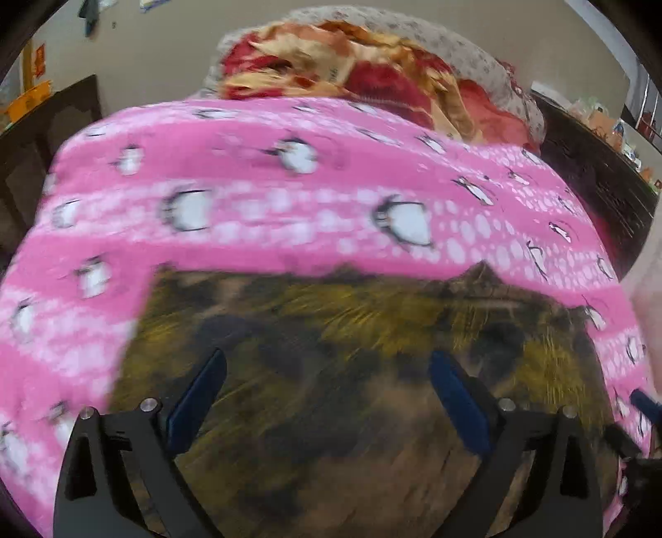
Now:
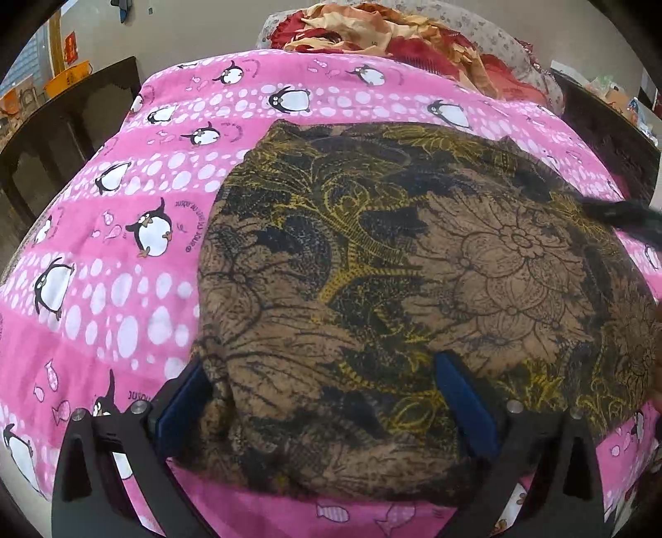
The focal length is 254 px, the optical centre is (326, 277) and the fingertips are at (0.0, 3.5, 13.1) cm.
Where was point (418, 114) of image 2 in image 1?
[354, 230]
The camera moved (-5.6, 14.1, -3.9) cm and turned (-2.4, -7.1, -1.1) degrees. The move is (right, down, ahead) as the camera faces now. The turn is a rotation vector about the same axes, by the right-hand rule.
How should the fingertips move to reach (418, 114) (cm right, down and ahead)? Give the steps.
In image 1: (354, 230)
Lens distortion: too large to triangulate
Depth ≈ 23.2 cm
Right of the camera ≈ 10.4 cm
Down from the camera ≈ -18.6 cm
Offset = (right, down, depth) - fingertips = (10.4, -18.6, 23.2) - (0.0, 3.5, 13.1) = (10.4, -22.1, 10.1) cm
Between the fingers? no
